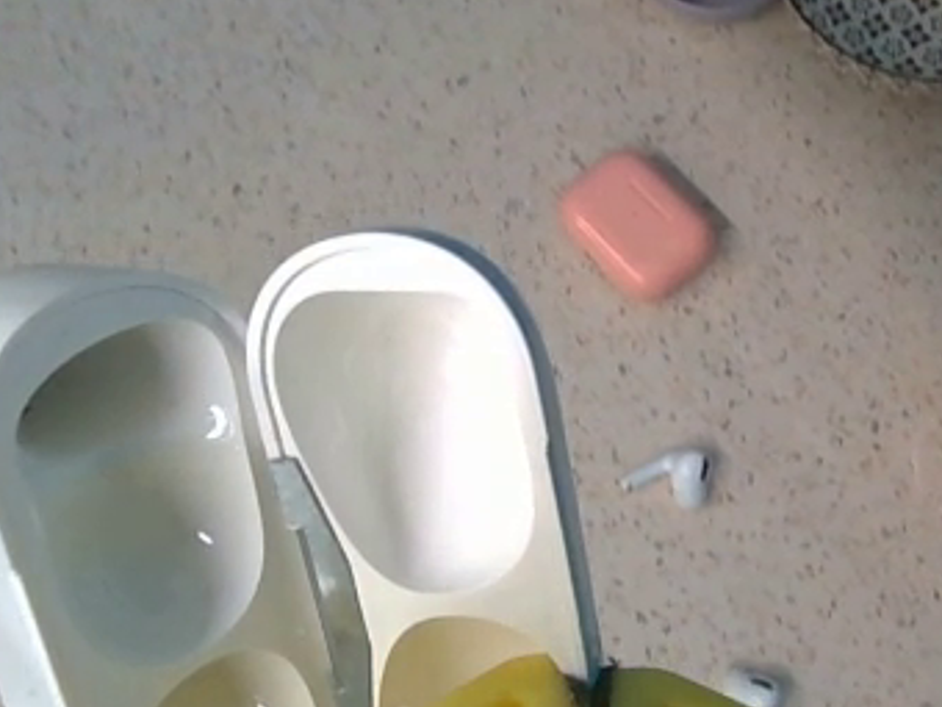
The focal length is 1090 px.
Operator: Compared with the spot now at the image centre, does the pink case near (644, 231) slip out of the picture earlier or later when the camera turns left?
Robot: earlier
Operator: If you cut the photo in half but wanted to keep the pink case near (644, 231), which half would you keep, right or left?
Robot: right
